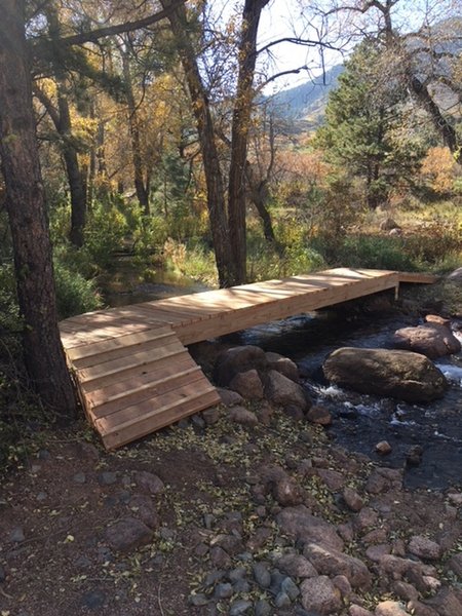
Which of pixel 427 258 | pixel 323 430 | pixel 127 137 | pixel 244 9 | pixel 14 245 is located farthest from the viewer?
pixel 127 137

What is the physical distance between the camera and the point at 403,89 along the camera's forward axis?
512 inches

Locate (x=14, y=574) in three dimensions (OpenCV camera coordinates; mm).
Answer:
(-1066, 1314, 2486)

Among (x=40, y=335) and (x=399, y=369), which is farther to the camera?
(x=399, y=369)

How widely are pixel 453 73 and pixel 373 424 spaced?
10.7 metres

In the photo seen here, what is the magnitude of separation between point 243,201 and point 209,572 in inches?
286

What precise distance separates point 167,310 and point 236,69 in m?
4.19

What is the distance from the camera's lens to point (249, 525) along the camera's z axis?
3.03m

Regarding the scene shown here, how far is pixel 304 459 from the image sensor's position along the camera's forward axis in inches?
155

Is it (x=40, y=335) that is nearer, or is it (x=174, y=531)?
(x=174, y=531)

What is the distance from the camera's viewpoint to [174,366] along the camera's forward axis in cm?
461

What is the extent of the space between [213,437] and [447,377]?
3449 millimetres

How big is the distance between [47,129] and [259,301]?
7418 millimetres

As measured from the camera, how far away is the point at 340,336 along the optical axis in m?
7.77

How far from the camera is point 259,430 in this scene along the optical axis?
430cm

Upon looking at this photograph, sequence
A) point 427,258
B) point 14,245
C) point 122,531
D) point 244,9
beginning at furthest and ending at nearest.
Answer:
point 427,258 > point 244,9 > point 14,245 > point 122,531

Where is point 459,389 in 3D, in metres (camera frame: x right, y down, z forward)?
(2.60, 0.93, 5.74)

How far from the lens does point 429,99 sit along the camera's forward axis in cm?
1313

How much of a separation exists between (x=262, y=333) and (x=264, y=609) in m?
5.54

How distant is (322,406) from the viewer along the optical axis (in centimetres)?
525

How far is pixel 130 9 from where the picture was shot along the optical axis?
536cm

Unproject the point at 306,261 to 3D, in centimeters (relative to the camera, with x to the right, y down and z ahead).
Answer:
(166, -103, 1107)

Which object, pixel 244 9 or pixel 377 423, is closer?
pixel 377 423
